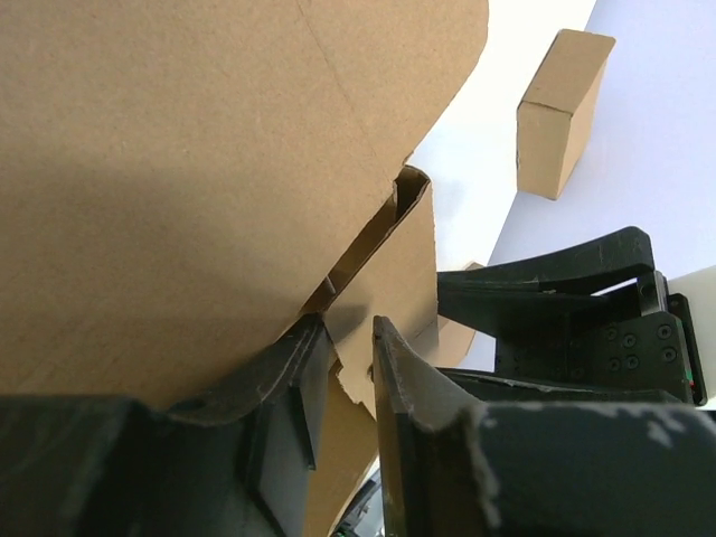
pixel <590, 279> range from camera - 0.201m
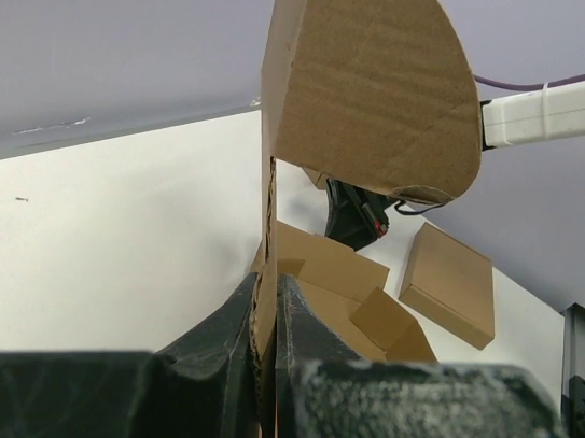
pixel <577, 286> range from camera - 0.749m
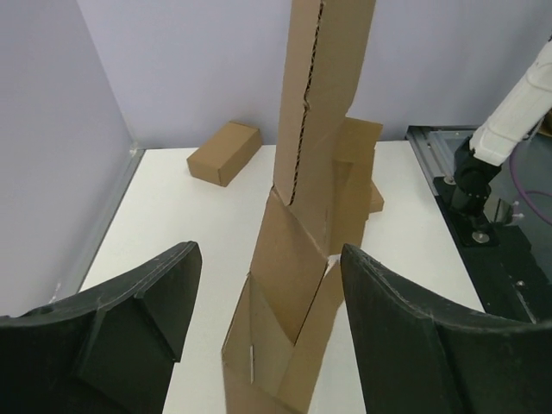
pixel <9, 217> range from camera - 0.514m
